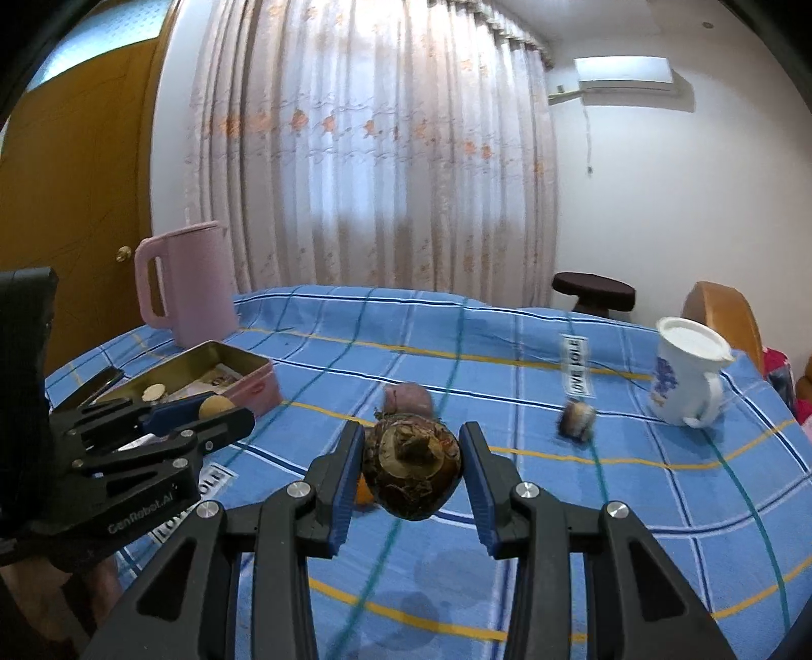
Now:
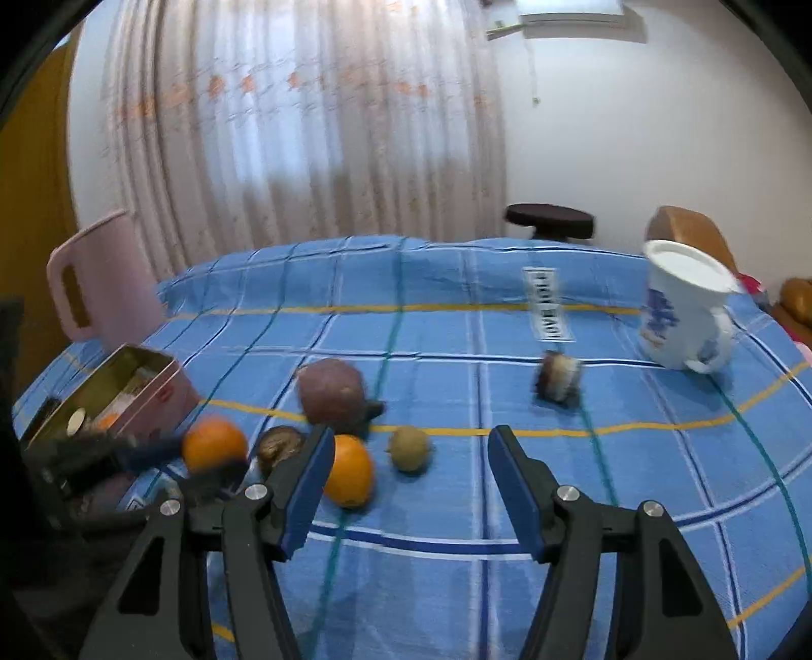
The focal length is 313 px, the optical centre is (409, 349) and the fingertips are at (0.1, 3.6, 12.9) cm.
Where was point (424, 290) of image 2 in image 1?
[479, 344]
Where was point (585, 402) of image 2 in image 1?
[595, 440]
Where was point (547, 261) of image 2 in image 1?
[581, 331]
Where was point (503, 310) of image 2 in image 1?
[540, 368]
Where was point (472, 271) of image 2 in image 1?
[519, 333]
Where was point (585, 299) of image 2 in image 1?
[608, 364]
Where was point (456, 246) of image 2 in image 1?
[509, 311]
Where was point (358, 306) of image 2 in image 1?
[423, 350]
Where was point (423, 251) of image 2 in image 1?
[481, 311]
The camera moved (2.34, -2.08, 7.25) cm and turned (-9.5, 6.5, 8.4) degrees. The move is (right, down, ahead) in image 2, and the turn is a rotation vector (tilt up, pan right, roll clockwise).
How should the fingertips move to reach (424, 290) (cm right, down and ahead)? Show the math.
In image 1: (479, 344)
Lens distortion: too large to triangulate
Depth by eye: about 33.0 cm
Right of the camera = (x - centre x) * depth / focal length = (424 - 409) * 33.0 / 313 = 1.6 cm
Down from the camera = (y - centre y) * depth / focal length = (290 - 349) * 33.0 / 313 = -6.2 cm
From the fingertips = (right, down, depth) - fingertips = (1.6, -6.2, 33.0) - (0.1, 3.6, 12.9) = (1.5, -9.8, 20.1) cm
Would the fingertips close on that exact spot? no
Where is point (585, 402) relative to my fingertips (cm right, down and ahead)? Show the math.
In image 1: (595, 440)
Lens distortion: too large to triangulate
Depth by eye: about 20.2 cm
Right of the camera: about 13.0 cm
Down from the camera: about 3.9 cm
From the fingertips = (right, down, depth) - fingertips = (13.0, 3.9, 20.2) - (0.1, 3.6, 12.9) = (12.9, 0.3, 7.3) cm
Would the fingertips close on that exact spot? no
